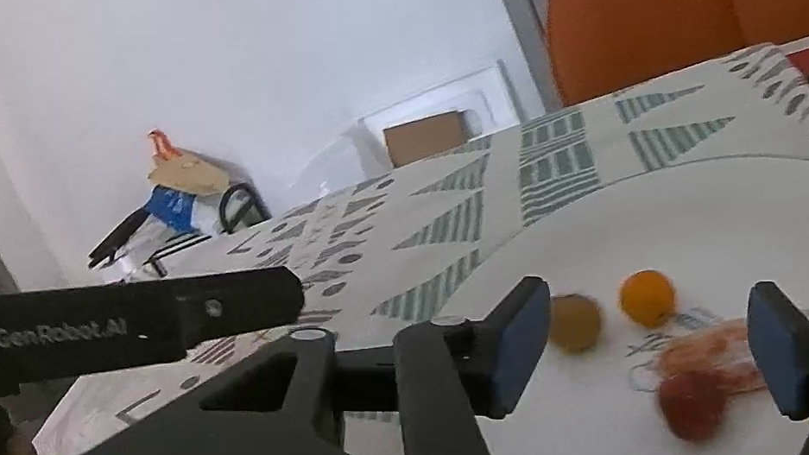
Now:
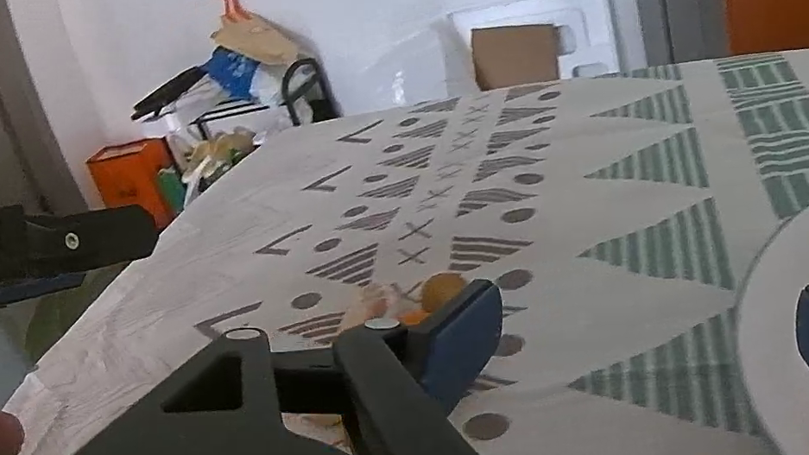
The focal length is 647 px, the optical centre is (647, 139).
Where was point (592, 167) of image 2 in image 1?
[399, 240]
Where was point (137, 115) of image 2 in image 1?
[93, 262]
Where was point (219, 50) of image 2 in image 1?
[157, 189]
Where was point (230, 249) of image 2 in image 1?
hidden
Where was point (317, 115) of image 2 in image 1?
hidden
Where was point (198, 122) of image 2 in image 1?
[151, 261]
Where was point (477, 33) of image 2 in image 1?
[389, 132]
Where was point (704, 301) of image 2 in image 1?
hidden
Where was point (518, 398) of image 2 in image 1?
hidden
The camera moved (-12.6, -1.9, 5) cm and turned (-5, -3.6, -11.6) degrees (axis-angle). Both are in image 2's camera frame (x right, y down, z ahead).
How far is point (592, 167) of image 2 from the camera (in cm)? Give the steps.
Match in image 1: (399, 240)
Lens distortion: too large to triangulate
Depth by eye: about 40.9 cm
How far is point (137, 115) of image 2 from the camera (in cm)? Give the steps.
Match in image 1: (93, 262)
Lens distortion: too large to triangulate
Depth by eye: about 160.9 cm
